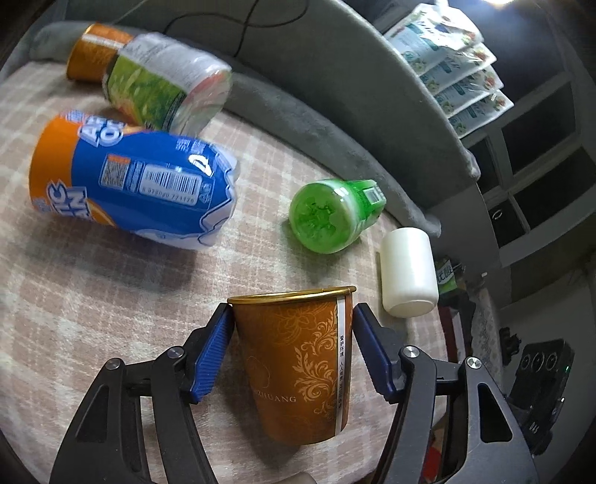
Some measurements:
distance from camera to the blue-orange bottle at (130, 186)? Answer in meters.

about 0.086 m

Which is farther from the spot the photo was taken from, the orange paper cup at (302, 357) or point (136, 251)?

point (136, 251)

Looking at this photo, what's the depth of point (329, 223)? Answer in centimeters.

about 18.9 cm

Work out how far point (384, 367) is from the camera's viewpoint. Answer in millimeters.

about 71 mm

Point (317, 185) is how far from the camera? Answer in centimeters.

about 18.5 cm

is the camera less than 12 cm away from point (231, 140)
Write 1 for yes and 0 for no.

0

